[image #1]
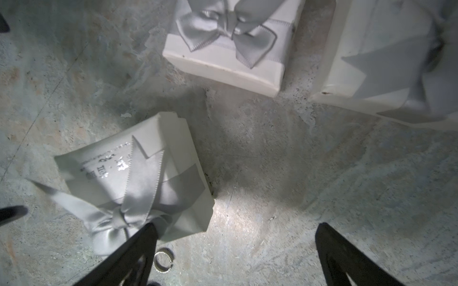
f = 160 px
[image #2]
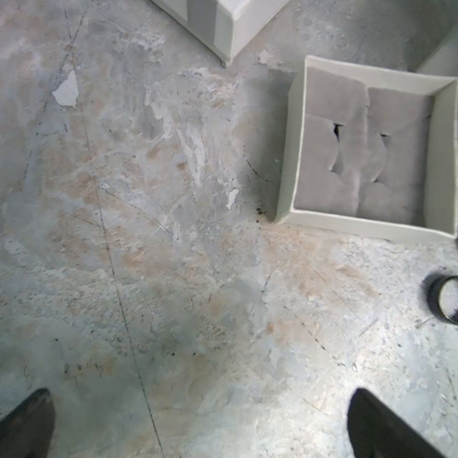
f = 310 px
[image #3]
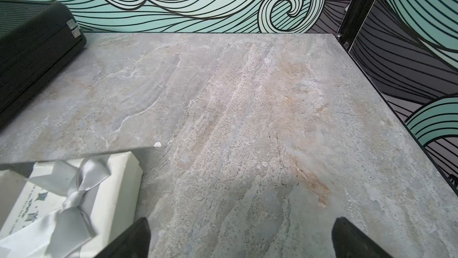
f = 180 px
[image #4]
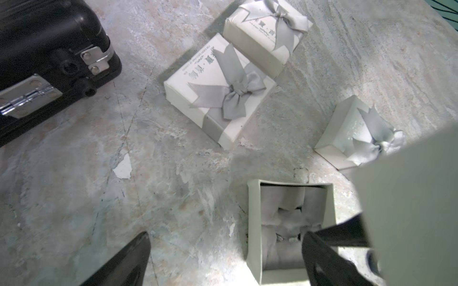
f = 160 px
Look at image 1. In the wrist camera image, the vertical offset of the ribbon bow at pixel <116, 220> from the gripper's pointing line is 5 mm up.
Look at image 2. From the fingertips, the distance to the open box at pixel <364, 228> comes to 106 mm.
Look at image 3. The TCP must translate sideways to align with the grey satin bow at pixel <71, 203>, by 122 mm to the left.
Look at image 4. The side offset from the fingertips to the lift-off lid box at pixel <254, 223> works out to 25 mm to the right.
